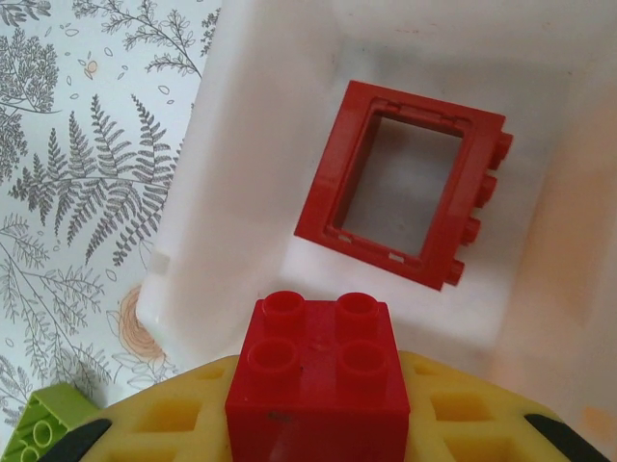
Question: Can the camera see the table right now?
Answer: Yes.

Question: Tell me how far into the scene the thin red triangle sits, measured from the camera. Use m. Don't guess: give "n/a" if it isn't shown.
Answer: n/a

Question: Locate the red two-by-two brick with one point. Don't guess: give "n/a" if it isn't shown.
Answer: (313, 371)

